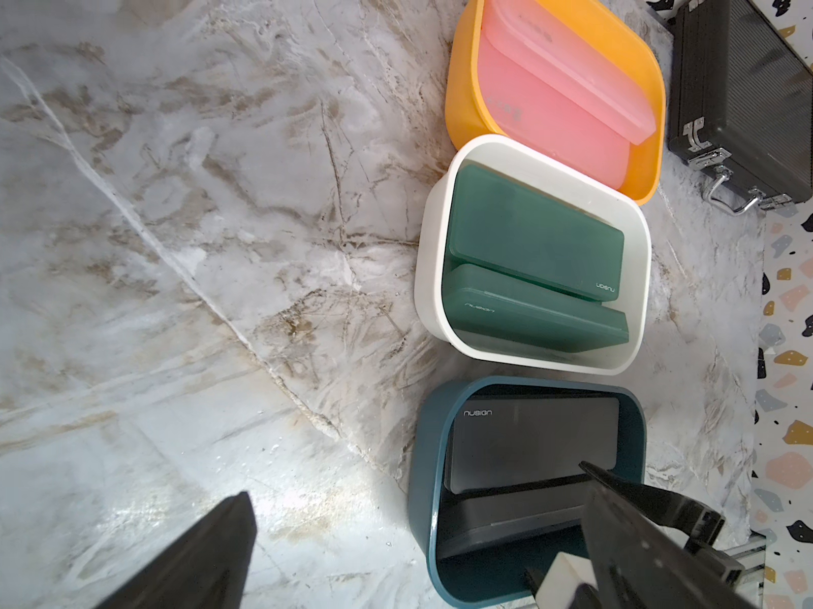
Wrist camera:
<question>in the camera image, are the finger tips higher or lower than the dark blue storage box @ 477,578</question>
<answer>higher</answer>
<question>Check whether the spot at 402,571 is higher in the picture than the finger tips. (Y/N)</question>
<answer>N</answer>
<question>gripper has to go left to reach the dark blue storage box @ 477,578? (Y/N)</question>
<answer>N</answer>
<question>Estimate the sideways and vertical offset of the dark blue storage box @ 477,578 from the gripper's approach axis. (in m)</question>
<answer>0.046 m right, 0.205 m down</answer>
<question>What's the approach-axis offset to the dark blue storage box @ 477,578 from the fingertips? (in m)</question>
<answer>0.091 m</answer>
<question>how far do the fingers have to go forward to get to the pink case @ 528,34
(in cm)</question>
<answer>28.5 cm</answer>
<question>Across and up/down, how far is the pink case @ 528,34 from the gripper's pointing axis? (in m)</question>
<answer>0.089 m right, 0.155 m up</answer>
